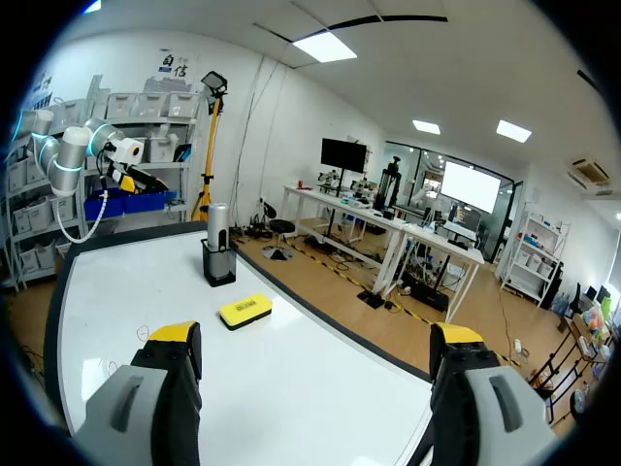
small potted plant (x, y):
No small potted plant in view
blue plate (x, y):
No blue plate visible
